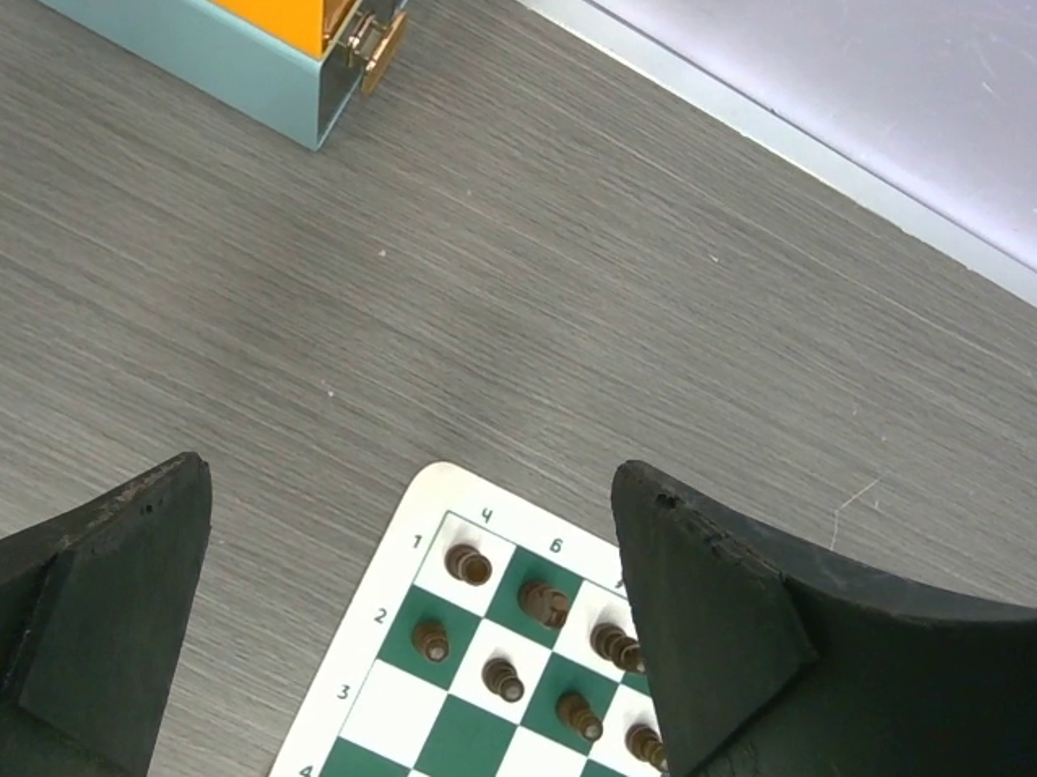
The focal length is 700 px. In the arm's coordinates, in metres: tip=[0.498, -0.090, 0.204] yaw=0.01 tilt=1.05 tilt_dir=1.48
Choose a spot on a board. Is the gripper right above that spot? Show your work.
Board: pixel (403, 716)
Spot straight below the gripper: (344, 493)
Error right in the image ≈ 0.029 m
Error up in the image ≈ -0.100 m
Image right, in the arm's axes = (cos(yaw), sin(yaw)) = (cos(0.01), sin(0.01)) = (1.000, 0.010)
Image up, in the arm's axes = (-sin(yaw), cos(yaw)) = (-0.010, 1.000)
Move = error right × image right + error up × image up = 0.029 × (1.000, 0.010) + (-0.100) × (-0.010, 1.000) = (0.030, -0.100) m
Goal = tip + move = (0.498, -0.090) + (0.030, -0.100) = (0.528, -0.190) m
Length of the move = √(0.030² + (-0.100)²) = 0.104 m
Lined up (within 0.02 m)? 0.104 ≥ 0.02, so no
